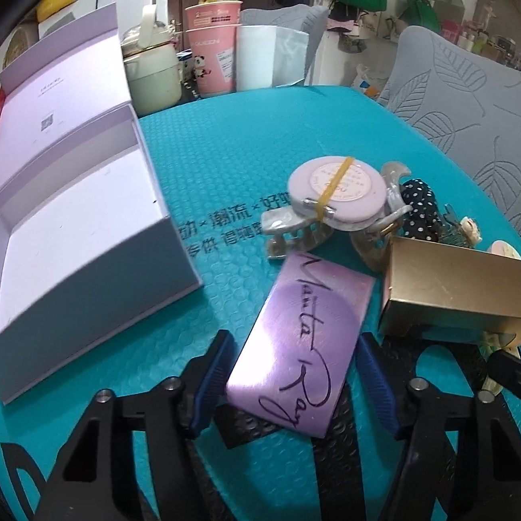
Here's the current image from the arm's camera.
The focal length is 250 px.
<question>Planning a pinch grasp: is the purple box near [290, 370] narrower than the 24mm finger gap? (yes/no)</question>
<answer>No.</answer>
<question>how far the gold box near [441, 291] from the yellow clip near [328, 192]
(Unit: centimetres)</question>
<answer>Just about 7.6cm.</answer>
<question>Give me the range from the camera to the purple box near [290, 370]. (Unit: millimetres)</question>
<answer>The depth is 104mm.</answer>
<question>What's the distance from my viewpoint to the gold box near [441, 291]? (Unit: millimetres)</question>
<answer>Maybe 102mm.</answer>
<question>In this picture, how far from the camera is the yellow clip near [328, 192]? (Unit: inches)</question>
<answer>Looks like 4.9in.</answer>
